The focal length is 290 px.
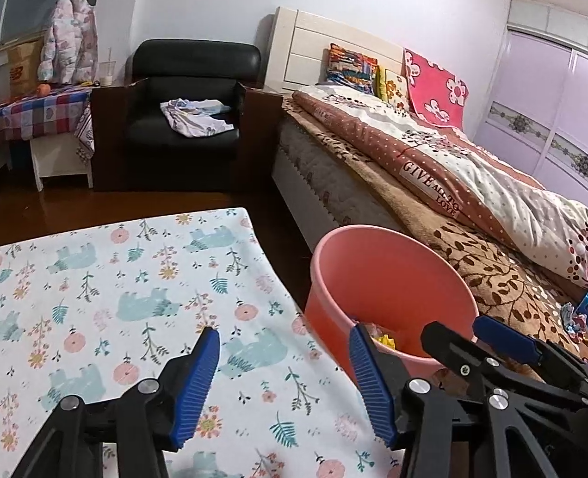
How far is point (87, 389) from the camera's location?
0.16m

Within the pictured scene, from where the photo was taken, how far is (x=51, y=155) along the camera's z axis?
1.02 metres

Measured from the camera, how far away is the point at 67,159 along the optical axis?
107.4cm

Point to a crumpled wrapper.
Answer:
(573, 318)

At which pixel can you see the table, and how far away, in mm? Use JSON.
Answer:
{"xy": [52, 304], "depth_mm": 204}

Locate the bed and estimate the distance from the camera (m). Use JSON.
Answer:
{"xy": [514, 286], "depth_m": 0.402}

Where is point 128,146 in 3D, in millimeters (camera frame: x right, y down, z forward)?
(-755, -440, 1105)

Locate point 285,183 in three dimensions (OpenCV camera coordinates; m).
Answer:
(-0.036, -0.250, 1.266)

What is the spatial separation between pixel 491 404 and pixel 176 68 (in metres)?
1.84

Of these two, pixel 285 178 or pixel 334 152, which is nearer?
pixel 334 152

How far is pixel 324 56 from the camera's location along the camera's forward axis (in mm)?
1622

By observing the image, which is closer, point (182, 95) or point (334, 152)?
point (334, 152)

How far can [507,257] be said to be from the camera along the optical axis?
0.47 m

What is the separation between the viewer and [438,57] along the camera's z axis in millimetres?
1856

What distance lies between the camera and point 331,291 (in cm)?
41.3

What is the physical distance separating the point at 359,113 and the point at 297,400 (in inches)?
38.80

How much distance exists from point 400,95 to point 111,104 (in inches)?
71.32

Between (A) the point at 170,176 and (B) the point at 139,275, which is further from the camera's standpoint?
(A) the point at 170,176

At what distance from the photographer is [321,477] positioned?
152 millimetres

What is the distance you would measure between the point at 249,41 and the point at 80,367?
200.3 cm
